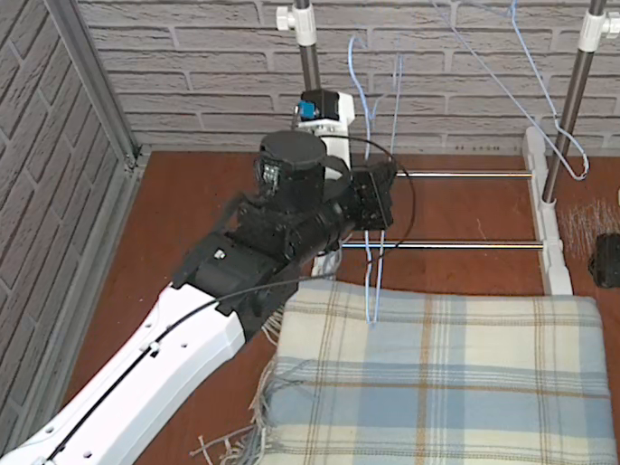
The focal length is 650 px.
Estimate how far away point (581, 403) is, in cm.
88.2
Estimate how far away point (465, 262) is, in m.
1.07
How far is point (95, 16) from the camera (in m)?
1.05
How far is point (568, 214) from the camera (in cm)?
114.3
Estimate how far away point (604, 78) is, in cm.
114.3
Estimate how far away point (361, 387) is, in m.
0.89
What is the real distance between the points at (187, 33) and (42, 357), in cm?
55.5
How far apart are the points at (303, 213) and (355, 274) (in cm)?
50.2
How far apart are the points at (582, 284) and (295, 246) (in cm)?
61.2
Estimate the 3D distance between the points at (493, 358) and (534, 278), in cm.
18.5
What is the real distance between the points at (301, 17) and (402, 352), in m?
0.47
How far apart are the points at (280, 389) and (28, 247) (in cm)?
43.1
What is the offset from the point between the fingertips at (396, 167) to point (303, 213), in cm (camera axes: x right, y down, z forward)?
-7.7, 5.2, -17.6
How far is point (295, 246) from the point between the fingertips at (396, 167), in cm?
20.0
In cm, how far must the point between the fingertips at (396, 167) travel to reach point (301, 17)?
23.4
